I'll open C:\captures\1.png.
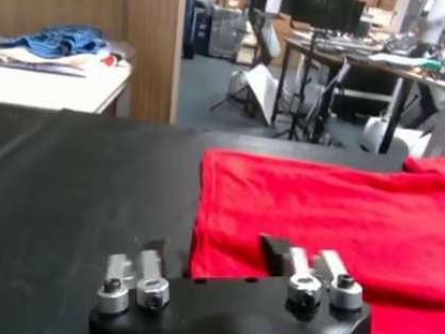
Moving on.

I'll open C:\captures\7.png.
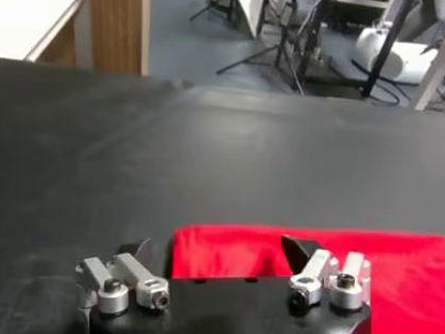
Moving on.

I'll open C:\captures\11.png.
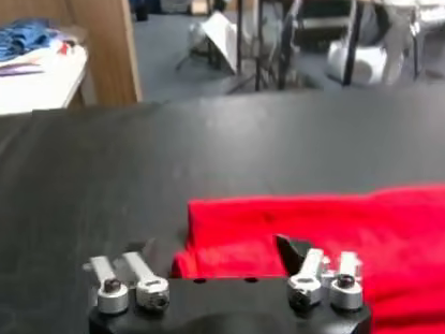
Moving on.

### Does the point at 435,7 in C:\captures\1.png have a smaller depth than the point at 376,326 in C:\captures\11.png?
no

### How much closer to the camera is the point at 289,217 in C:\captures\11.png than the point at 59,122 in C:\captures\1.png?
0.5 ft

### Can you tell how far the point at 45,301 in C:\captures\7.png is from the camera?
0.6 ft

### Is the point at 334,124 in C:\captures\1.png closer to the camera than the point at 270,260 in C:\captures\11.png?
no

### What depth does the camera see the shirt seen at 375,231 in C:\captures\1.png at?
1.2 ft

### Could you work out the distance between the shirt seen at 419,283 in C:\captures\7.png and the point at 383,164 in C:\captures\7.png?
0.5 ft

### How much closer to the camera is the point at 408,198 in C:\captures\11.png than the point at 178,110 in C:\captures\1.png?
9.5 ft

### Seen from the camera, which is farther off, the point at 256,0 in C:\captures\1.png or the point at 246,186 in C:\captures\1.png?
the point at 256,0 in C:\captures\1.png

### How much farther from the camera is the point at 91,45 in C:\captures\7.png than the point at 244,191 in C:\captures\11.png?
1.7 ft

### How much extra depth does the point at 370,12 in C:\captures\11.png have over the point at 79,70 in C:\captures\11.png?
6.5 ft

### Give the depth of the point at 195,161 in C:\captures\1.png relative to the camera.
1.5 ft

